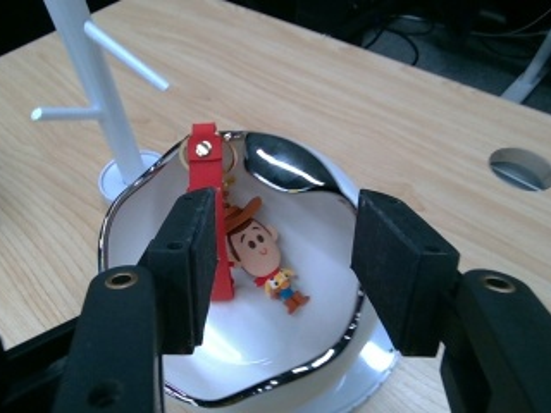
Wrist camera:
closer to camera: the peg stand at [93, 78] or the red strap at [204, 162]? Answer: the red strap
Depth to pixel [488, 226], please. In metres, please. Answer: 0.281 m
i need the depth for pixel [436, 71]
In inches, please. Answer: 59.0 in
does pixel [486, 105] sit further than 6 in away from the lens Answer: yep
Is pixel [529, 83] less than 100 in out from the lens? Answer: yep
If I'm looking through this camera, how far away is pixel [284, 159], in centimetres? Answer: 16.0 cm
